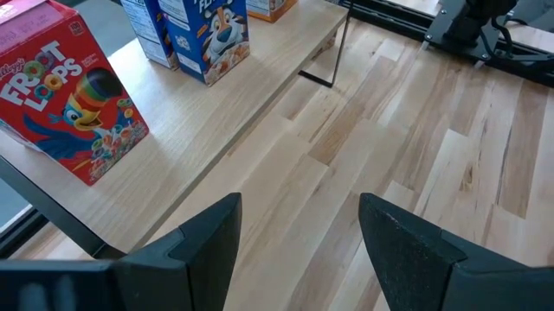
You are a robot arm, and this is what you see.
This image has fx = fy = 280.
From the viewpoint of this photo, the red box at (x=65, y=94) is one hundred eighty-six millimetres away.
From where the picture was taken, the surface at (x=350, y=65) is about five hundred forty-seven millimetres away.
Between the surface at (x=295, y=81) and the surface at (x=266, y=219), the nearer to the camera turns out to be the surface at (x=266, y=219).
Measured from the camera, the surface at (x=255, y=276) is three hundred forty-two millimetres away.
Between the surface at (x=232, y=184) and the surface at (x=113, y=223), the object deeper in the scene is the surface at (x=232, y=184).
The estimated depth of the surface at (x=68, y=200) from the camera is two hundred thirty-three millimetres.
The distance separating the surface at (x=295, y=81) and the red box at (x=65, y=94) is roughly three hundred ninety millimetres.
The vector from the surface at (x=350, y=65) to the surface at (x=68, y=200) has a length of four hundred ninety-six millimetres.
